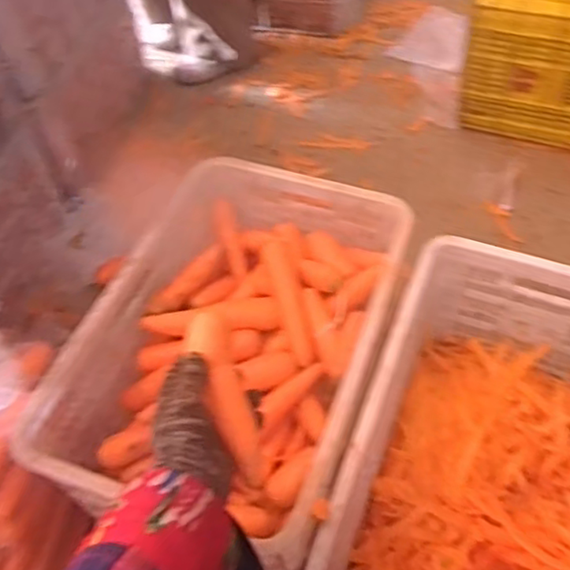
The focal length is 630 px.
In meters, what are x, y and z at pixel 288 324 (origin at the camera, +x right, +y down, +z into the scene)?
(0.009, 0.054, 0.932)

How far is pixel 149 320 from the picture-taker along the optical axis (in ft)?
3.09

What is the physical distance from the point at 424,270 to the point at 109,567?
0.57m

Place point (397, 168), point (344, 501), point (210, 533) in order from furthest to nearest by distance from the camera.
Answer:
1. point (397, 168)
2. point (344, 501)
3. point (210, 533)

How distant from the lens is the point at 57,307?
1.23 meters

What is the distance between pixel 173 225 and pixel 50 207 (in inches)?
14.78

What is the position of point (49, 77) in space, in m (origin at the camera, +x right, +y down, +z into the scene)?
(-0.448, -0.401, 1.218)

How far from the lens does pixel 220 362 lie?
57.6 cm

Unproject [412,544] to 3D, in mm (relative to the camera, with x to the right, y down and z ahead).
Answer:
(169, 334, 846)

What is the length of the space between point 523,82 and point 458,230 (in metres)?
0.34

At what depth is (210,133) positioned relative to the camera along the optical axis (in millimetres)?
1474

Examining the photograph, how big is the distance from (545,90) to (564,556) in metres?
0.89

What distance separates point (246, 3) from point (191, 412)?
51.02 inches

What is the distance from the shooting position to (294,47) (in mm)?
1708

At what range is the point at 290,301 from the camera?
935 millimetres

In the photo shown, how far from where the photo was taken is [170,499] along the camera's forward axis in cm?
47.8

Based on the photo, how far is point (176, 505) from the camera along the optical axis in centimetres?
47.5

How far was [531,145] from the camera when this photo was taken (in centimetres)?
132.3

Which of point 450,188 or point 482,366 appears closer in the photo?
point 482,366

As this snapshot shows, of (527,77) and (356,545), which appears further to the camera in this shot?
(527,77)

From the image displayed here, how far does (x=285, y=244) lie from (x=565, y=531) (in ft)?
1.78

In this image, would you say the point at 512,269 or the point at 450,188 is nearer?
the point at 512,269

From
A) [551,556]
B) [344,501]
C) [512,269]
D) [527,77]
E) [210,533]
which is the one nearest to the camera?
[210,533]
